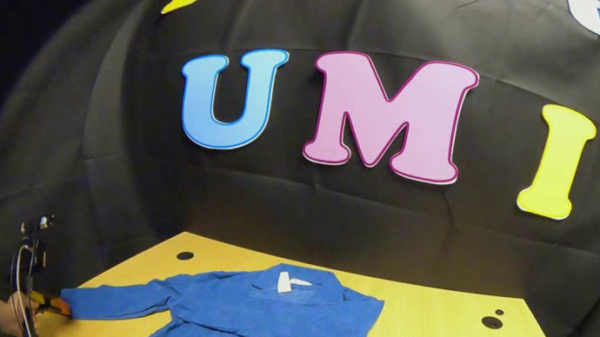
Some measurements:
Query: Depth of the spot at <356, 138> from the viewer? A rough figure will do.
Result: about 579 mm
Query: Please tell me whether the spot at <264, 241> or the blue long-sleeved garment near <235, 329> is farther from the camera.
Result: the spot at <264, 241>
Query: Straight-line distance, the wooden table near <435, 320> to the blue long-sleeved garment near <235, 329>? A rough figure will do.
Result: about 404 mm
